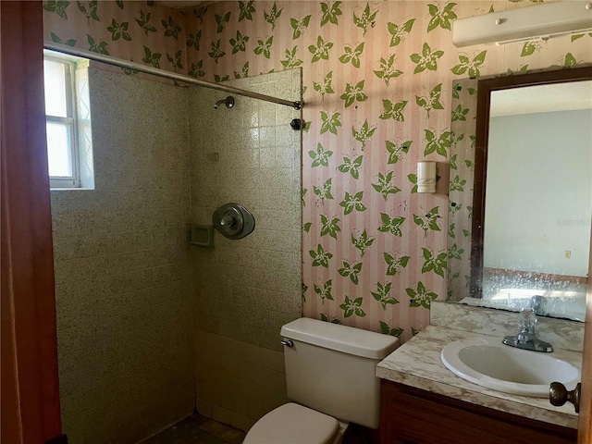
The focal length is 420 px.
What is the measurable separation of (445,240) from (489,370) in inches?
20.2

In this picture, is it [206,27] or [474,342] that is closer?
[474,342]

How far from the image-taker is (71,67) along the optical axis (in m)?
2.01

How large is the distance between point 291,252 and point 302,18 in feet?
3.78

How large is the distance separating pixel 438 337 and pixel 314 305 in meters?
0.66

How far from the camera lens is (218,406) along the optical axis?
253 centimetres

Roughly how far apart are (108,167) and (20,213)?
1633 mm

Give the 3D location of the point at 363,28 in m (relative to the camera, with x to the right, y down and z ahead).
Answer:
(0.30, -0.86, 1.86)

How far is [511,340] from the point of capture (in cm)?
154

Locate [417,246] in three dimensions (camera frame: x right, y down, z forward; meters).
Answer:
(0.52, 0.11, 1.80)

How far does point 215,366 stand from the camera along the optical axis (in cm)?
253

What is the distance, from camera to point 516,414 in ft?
3.87

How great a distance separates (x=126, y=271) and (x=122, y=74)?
1.01m

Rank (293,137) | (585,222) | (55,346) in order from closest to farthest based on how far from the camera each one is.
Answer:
(55,346) < (585,222) < (293,137)

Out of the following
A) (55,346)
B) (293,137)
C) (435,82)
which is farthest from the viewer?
(293,137)

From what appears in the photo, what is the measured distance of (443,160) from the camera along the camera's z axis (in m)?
1.72

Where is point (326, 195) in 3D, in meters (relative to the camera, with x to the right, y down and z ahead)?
(0.15, -0.13, 2.04)

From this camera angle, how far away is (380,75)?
6.04 ft

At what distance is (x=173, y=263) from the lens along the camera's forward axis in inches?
96.8

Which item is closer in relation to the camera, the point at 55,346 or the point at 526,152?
the point at 55,346

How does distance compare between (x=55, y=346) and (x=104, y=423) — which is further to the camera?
(x=104, y=423)

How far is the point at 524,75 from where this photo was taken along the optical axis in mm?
1546

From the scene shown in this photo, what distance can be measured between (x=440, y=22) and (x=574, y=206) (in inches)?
34.1
